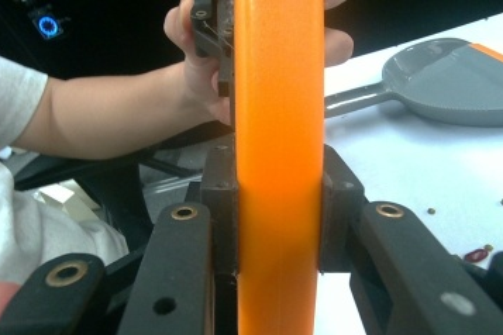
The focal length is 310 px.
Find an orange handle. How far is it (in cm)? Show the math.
Pixel: (279, 141)
Opposite edges: (237, 168), (323, 168)
Span in pixels = 323 - 237 = 86 px
Physical span ≈ 2.3 cm
Distance = focal length * physical span / span in pixels = 310 * 2.3 / 86 = 8.3 cm
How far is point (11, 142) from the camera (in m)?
0.38
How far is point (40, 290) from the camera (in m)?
0.06
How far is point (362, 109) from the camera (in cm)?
37.1
